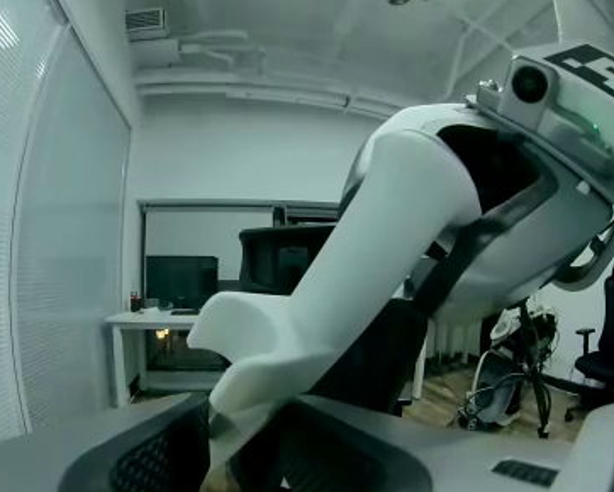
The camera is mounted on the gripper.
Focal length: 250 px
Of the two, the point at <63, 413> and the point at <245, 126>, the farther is the point at <245, 126>.
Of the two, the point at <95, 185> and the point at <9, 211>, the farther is the point at <95, 185>.
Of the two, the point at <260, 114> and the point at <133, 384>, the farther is the point at <260, 114>.
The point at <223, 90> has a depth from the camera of 2.15 m.
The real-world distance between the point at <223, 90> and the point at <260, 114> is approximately 0.49 m.
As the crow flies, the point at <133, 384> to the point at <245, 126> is 2.72 m.
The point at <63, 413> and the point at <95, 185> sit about 1.40 m from each other.
